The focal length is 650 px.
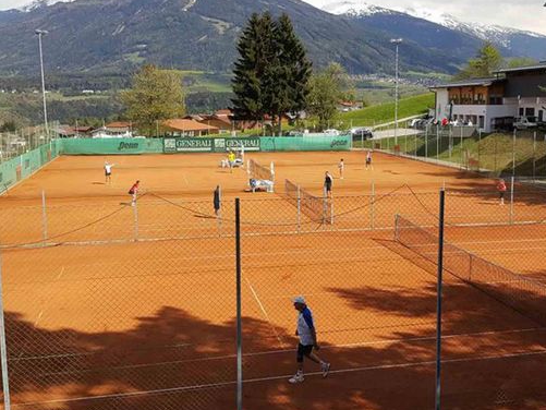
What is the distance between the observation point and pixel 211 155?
69.9m

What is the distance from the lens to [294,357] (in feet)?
43.0

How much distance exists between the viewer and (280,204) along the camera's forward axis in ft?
110

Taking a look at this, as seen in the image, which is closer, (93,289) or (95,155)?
(93,289)

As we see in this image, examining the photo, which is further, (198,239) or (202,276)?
(198,239)

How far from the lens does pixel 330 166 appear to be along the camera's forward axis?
56515 mm

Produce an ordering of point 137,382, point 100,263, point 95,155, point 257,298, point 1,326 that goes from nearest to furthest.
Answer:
1. point 1,326
2. point 137,382
3. point 257,298
4. point 100,263
5. point 95,155

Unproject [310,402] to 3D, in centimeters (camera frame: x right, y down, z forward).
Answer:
(63, 336, 1106)

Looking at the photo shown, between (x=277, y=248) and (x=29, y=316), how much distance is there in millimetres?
9861

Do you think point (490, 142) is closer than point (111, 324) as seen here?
No

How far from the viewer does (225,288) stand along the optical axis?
1821 cm

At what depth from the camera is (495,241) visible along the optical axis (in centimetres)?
2443

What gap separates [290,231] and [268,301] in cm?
965

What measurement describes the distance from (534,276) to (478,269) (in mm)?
1641

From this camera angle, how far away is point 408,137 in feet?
242

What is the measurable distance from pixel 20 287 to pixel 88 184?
1000 inches

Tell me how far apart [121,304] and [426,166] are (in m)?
42.4

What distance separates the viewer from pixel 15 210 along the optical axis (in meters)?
32.5

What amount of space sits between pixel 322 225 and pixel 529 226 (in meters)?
8.80

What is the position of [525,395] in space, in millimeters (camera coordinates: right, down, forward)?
(4383, 3296, 11260)

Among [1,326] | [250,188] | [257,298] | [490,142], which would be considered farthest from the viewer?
[490,142]

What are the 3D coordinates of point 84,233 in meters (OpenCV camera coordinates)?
(-7.70, 1.18, 26.64)

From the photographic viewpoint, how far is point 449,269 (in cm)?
2017
